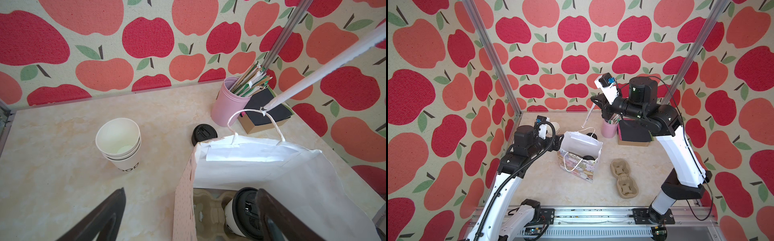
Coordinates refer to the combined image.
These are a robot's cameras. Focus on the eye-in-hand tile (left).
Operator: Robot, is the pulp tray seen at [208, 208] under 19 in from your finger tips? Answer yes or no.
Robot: Yes.
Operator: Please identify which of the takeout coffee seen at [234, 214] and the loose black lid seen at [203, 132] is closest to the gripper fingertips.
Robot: The takeout coffee.
